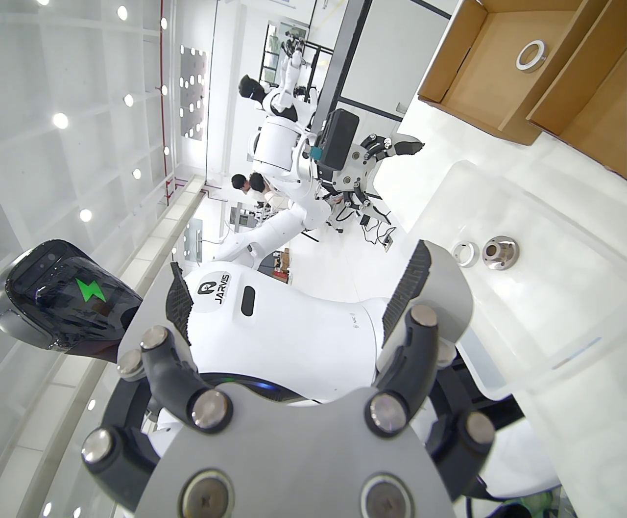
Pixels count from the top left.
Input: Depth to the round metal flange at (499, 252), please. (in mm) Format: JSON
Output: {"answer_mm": 346}
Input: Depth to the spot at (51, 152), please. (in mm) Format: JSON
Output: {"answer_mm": 2804}
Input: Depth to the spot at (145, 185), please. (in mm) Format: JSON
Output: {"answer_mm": 4867}
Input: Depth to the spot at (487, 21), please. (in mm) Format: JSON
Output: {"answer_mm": 449}
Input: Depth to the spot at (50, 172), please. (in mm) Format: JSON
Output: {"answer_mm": 2855}
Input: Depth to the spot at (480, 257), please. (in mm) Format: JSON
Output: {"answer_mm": 401}
